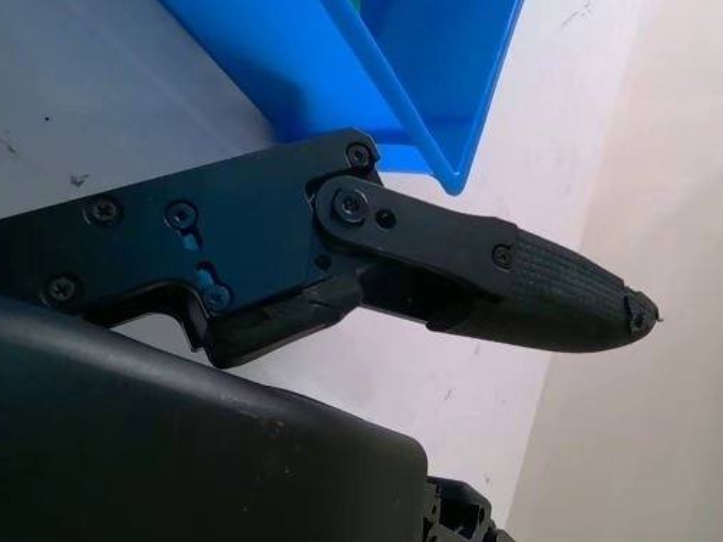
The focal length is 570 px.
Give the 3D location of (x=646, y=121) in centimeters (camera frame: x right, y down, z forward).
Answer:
(32.6, -17.1, 63.4)

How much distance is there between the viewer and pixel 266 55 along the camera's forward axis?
20.2 centimetres

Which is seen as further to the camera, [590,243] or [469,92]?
[590,243]

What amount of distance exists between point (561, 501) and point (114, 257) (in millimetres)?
543

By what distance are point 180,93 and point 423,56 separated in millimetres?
122

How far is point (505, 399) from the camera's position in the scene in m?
0.49

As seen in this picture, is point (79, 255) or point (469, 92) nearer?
point (79, 255)

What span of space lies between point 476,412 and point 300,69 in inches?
12.77

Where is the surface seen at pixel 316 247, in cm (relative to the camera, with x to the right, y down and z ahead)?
(-0.7, -0.3, 8.5)

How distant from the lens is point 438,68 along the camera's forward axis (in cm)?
26.7

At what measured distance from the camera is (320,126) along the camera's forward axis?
23.4cm

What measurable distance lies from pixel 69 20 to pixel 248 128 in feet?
0.25

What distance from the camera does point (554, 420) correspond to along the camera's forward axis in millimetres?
549

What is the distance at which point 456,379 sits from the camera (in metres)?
0.41

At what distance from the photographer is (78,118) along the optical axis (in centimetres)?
17.8

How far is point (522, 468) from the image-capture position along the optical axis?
54.6cm

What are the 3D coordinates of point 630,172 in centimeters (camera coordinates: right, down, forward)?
(30.1, -11.0, 62.0)

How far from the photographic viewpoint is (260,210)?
0.08 m

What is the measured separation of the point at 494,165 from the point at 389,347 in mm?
183

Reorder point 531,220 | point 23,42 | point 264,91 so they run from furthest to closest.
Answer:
1. point 531,220
2. point 264,91
3. point 23,42

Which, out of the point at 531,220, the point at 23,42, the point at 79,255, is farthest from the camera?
the point at 531,220

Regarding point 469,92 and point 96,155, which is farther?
point 469,92

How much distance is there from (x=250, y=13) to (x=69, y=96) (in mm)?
61
